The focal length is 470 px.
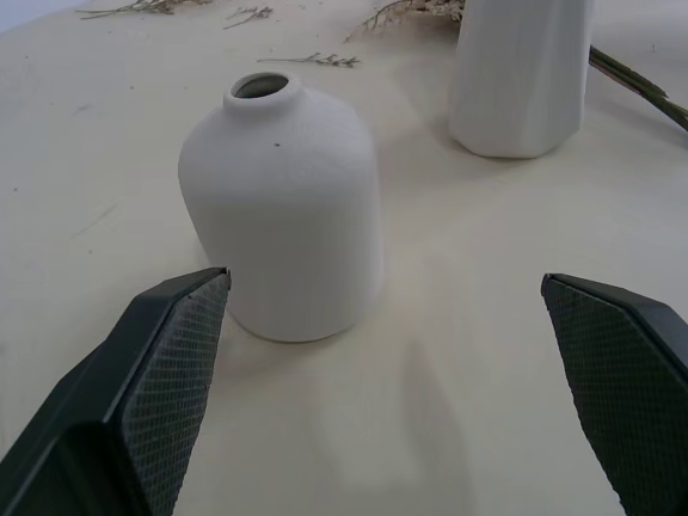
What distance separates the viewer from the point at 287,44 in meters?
0.407

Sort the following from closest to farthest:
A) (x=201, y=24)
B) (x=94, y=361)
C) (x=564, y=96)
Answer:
(x=94, y=361)
(x=564, y=96)
(x=201, y=24)

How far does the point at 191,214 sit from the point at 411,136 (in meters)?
0.165

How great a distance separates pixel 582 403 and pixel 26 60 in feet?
1.815

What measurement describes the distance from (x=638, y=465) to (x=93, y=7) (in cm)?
67.0

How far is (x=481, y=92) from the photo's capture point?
237 millimetres

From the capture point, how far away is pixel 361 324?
7.58 inches

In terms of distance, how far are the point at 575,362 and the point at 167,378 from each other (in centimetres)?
7.4

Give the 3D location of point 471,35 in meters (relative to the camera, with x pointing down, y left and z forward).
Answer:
(-0.110, -0.063, 0.230)

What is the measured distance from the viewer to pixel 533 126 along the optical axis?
243 millimetres

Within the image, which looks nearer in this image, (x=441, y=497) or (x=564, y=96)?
(x=441, y=497)

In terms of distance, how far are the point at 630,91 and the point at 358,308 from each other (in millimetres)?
243

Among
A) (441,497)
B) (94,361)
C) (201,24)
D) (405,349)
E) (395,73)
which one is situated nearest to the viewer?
(94,361)

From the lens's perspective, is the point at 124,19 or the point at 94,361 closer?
the point at 94,361

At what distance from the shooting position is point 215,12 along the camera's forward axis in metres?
0.490

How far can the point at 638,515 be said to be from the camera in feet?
0.227

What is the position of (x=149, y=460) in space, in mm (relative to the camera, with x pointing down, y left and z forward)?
(28, 26, 64)

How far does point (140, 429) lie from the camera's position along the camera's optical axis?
0.063 meters

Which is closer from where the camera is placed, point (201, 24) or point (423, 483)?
point (423, 483)

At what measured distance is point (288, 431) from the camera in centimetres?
16.5

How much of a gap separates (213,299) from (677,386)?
7.8 cm

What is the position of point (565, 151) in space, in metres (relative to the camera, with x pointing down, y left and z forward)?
(-0.060, -0.124, 0.260)

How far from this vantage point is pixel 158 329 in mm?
70
